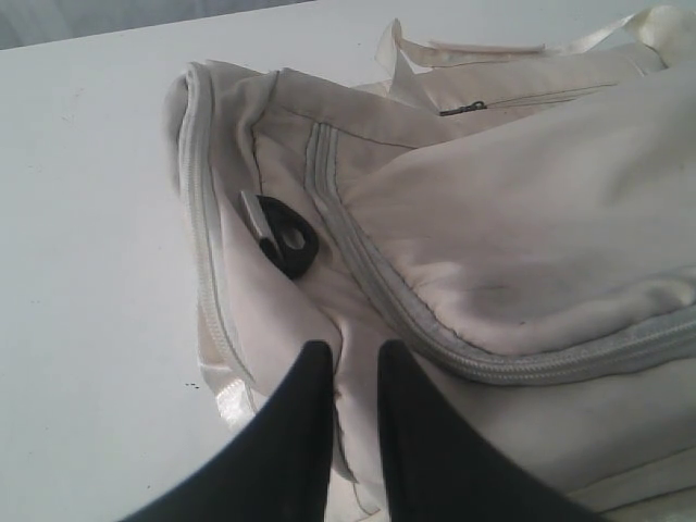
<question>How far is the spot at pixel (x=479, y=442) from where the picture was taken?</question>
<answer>7.8cm</answer>
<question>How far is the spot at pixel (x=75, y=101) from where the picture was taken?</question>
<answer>53.6cm</answer>
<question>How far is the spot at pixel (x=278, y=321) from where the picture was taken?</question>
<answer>17.5cm</answer>
